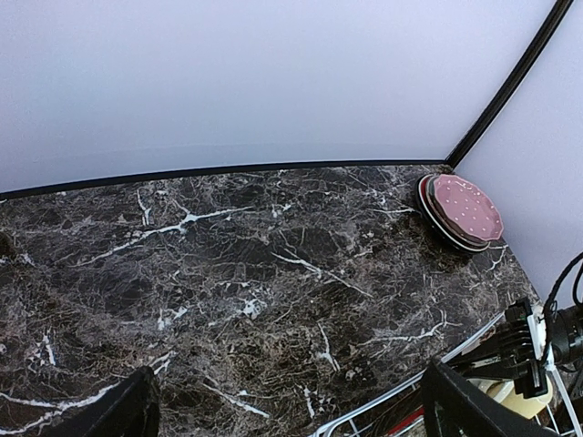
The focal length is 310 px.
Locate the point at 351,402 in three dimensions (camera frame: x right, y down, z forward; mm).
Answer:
(86, 234, 348)

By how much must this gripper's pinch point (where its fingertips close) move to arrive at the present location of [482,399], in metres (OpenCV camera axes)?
(0.050, -0.007, -0.031)

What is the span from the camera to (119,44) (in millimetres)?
312

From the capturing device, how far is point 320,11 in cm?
38.0

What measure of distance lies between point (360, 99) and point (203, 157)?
1.019 ft

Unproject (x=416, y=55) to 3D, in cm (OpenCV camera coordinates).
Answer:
(25.4, -31.6, 50.6)

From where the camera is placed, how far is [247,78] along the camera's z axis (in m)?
0.435

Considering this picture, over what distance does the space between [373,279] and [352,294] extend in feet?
0.179

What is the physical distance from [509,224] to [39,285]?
105.3 cm

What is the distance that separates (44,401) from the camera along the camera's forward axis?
23.5cm

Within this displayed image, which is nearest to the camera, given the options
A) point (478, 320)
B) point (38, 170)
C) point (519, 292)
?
point (38, 170)

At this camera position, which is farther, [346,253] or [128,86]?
[346,253]

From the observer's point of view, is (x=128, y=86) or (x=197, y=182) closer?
(x=128, y=86)

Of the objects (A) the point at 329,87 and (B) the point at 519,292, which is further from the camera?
(B) the point at 519,292

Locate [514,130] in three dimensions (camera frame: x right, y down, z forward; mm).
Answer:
(642, -249, 685)

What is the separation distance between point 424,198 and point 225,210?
1.317 feet

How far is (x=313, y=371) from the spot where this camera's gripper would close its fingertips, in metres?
0.306

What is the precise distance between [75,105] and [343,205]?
1.563 ft

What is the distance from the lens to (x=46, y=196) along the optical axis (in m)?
0.390

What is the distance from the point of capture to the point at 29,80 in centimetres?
28.3

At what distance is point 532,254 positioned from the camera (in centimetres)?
67.5

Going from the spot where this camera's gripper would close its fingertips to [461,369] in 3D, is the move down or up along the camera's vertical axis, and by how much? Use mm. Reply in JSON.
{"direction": "down", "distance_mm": 103}

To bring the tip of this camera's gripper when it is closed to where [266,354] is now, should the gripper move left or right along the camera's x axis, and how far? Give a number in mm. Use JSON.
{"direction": "left", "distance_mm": 24}

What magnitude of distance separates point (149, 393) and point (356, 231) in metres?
0.484

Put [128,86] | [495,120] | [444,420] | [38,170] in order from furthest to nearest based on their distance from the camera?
[495,120], [38,170], [128,86], [444,420]

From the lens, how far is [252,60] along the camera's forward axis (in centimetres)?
41.3

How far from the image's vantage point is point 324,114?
554 millimetres
